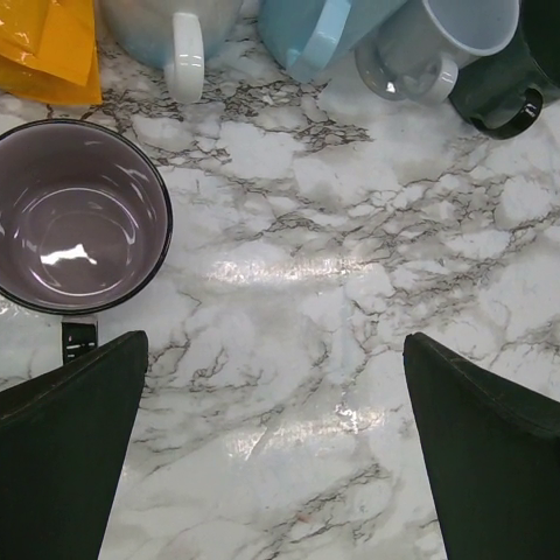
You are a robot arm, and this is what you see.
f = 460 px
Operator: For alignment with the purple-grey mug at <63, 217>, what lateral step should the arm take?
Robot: That's 134 millimetres left.
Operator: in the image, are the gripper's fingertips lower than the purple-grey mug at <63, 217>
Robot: Yes.
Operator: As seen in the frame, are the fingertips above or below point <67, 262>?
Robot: The fingertips appear below point <67, 262> in the frame.
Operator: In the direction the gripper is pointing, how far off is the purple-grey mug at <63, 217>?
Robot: The purple-grey mug at <63, 217>: 129 millimetres.
